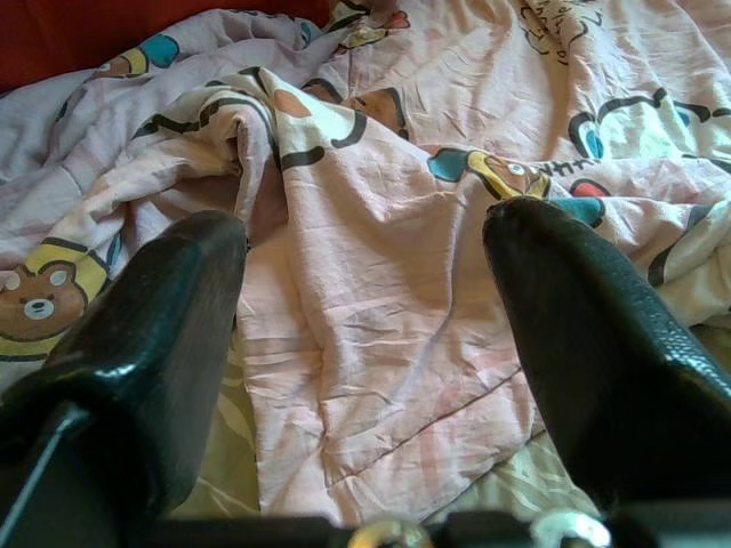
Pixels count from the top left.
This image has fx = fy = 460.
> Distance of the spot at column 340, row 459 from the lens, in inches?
11.0
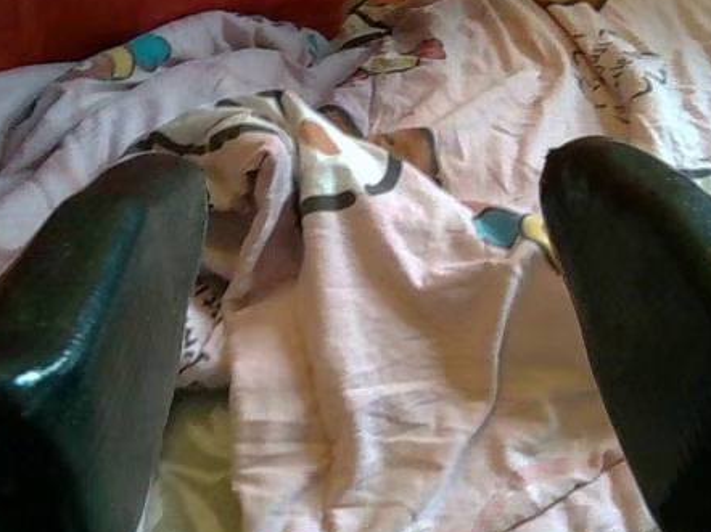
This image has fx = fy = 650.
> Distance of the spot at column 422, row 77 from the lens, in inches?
22.6
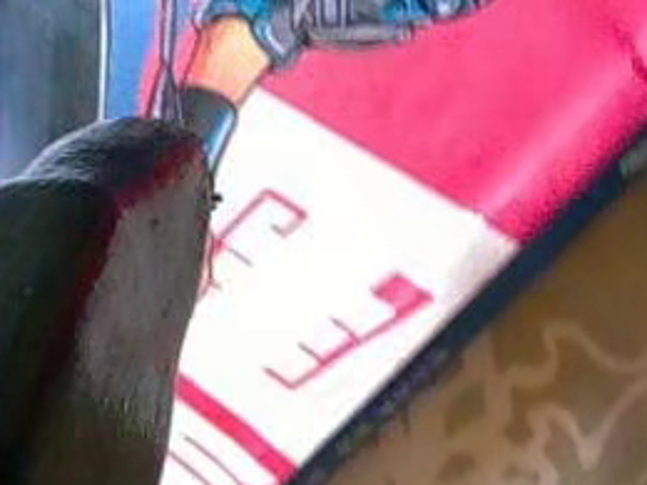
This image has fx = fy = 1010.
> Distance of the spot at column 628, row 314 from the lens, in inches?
4.8
